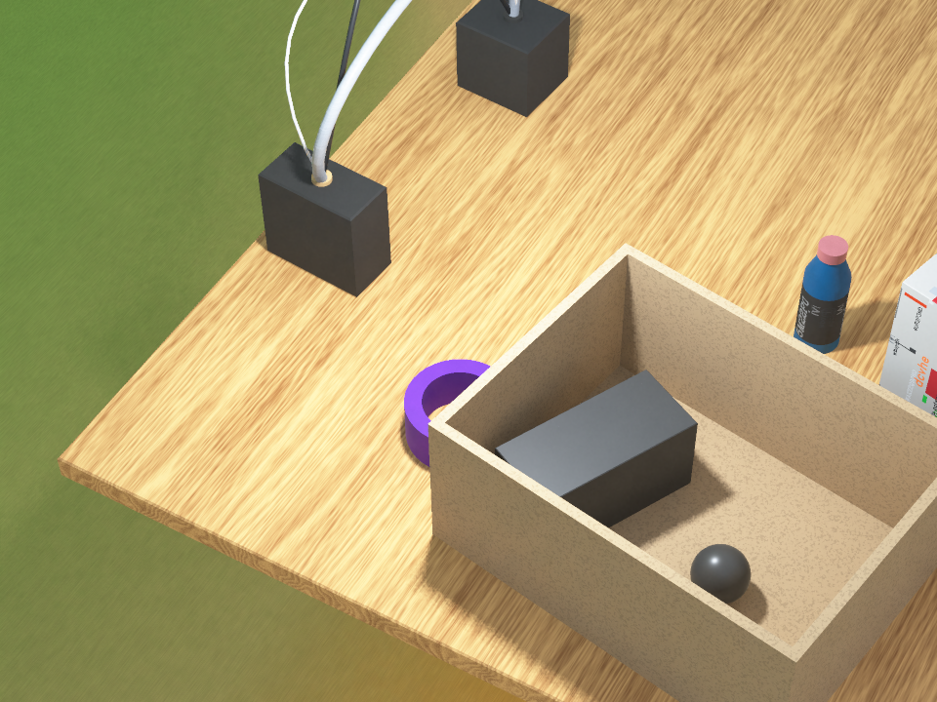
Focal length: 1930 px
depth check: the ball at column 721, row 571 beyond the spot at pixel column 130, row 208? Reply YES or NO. NO
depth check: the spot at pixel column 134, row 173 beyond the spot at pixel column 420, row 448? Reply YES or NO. YES
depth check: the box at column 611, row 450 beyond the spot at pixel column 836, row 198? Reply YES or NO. NO
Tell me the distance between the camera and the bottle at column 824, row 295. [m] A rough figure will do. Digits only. 2.0
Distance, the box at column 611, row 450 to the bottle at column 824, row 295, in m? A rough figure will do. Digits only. 0.3
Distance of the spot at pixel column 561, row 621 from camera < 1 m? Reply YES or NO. NO
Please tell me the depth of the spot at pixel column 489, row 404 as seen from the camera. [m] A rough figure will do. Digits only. 1.8
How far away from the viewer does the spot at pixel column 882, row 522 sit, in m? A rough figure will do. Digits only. 1.9
